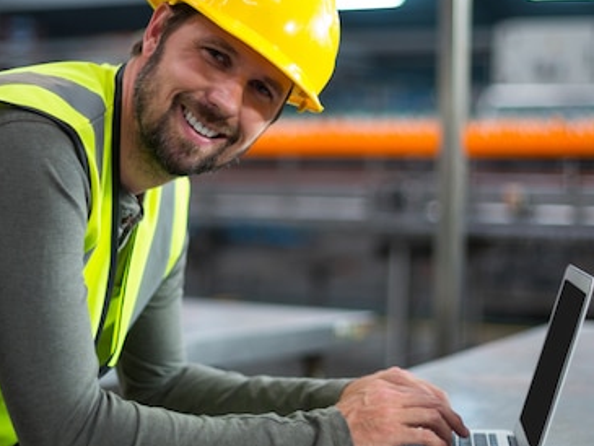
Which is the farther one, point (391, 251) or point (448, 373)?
point (391, 251)

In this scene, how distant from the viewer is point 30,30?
1388 cm

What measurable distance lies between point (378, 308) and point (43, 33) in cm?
797

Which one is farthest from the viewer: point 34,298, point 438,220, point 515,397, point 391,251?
point 391,251

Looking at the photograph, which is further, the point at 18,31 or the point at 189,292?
the point at 18,31

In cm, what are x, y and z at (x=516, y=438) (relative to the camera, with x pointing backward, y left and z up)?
(-127, -26, -26)

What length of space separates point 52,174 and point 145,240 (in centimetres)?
39

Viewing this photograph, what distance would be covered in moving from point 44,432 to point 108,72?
0.49 meters

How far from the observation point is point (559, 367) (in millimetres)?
1111

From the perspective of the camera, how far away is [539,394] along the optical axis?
118 centimetres

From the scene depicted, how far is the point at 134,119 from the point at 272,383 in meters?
0.43

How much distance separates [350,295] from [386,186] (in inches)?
103

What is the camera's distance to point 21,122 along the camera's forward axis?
1.07 metres

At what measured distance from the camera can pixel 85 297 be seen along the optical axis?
109 centimetres

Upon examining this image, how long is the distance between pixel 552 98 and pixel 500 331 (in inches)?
74.8

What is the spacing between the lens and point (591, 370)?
193 centimetres

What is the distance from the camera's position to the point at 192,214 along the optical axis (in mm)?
8048

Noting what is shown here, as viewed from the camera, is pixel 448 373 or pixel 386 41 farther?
pixel 386 41

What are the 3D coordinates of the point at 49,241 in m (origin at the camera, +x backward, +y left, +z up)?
(-1.04, 0.24, -0.02)

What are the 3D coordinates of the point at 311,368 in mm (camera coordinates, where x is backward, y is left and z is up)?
(-3567, -49, -489)

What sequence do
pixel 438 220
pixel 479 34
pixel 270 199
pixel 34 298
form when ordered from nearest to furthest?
1. pixel 34 298
2. pixel 438 220
3. pixel 270 199
4. pixel 479 34

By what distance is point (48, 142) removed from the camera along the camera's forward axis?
3.53 feet

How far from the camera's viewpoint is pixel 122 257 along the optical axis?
137cm
